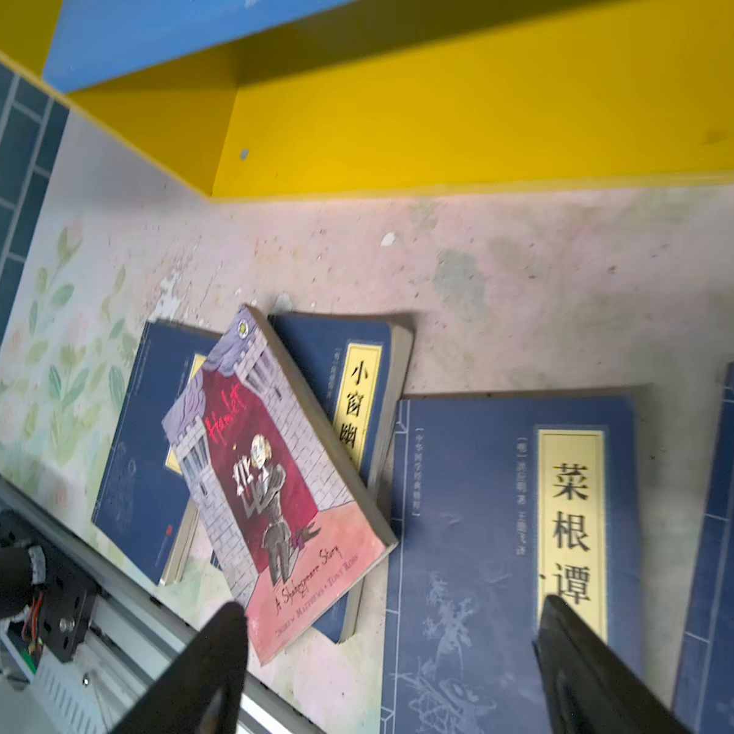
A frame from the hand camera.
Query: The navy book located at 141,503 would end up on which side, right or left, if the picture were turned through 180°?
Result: right
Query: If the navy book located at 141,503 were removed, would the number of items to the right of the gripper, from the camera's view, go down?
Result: no
